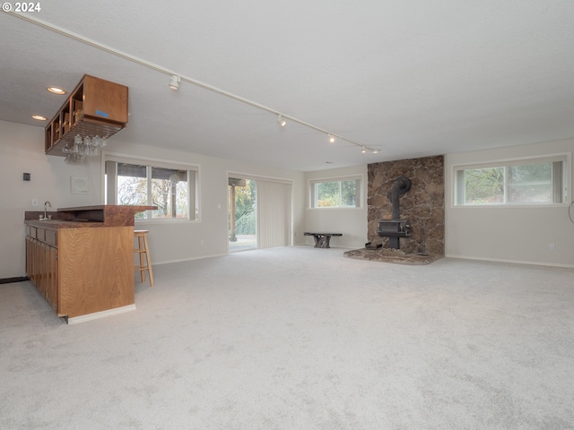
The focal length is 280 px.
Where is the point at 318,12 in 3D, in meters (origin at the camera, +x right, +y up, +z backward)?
(0.21, 1.34, -1.87)

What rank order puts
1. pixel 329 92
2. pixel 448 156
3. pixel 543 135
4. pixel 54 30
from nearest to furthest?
1. pixel 54 30
2. pixel 329 92
3. pixel 543 135
4. pixel 448 156

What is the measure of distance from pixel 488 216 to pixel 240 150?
17.5 feet

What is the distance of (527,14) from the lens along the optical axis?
1.88m

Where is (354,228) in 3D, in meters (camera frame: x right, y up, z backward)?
(1.90, -0.39, -7.91)

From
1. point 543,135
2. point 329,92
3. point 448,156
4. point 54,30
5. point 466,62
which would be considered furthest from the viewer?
point 448,156

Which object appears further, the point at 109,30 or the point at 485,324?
the point at 485,324

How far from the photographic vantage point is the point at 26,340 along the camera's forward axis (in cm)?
221

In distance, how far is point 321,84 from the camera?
2887 millimetres

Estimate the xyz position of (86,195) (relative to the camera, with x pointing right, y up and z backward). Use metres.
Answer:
(-3.35, 0.32, -4.70)

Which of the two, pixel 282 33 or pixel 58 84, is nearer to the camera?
pixel 282 33

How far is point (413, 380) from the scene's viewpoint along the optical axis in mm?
1690

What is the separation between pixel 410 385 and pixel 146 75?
3.28 meters

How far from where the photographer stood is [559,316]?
2.67 metres

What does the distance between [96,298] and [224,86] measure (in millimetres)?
2454

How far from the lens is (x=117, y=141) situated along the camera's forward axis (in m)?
5.01

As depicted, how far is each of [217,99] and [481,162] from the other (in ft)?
18.1

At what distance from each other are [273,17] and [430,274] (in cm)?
418

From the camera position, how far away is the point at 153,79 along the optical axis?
277 centimetres

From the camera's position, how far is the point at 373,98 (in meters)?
3.26

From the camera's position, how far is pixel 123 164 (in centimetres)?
522

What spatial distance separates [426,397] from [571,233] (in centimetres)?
561
